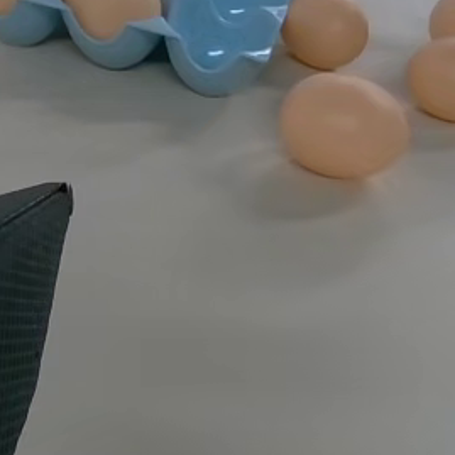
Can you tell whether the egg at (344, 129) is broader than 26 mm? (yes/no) Yes
